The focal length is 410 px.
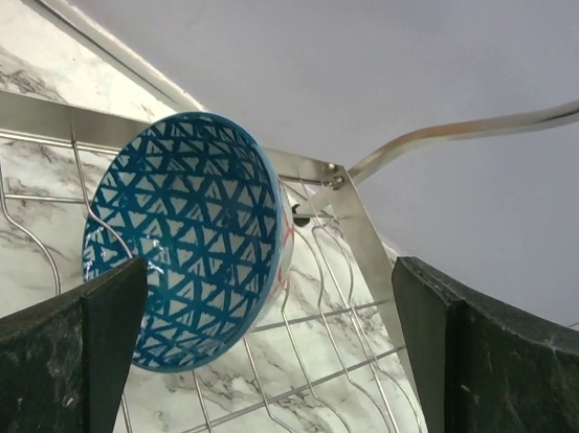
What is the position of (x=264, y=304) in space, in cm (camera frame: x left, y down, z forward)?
(1.0, 3.4, 15.7)

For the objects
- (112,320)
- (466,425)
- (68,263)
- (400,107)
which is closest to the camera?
(466,425)

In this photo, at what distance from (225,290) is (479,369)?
5.90 inches

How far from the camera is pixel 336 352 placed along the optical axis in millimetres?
356

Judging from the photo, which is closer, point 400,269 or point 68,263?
point 400,269

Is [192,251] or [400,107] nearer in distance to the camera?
[192,251]

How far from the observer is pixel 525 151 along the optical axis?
425 millimetres

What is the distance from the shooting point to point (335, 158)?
0.45 meters

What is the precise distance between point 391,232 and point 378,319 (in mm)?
134

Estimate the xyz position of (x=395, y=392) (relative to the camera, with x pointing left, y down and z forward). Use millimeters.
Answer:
(-99, 165, 385)

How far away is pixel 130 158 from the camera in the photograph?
0.21m

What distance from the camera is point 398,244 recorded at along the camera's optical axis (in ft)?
1.75

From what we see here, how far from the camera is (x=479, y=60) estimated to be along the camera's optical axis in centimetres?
36.4

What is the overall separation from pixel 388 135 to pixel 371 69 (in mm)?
75

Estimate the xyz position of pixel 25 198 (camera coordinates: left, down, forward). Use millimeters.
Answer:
(155, -11, 241)

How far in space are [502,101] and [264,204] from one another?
0.30 meters

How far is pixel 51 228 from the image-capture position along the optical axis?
0.799 feet

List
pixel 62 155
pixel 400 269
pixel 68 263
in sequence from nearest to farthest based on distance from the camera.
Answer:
pixel 400 269 < pixel 68 263 < pixel 62 155

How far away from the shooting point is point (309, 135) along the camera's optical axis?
1.421ft

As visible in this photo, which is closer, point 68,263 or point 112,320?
point 112,320

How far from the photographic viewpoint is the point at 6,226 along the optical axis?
0.745 ft

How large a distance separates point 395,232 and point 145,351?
0.39 meters

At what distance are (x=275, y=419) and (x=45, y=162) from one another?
0.748 feet
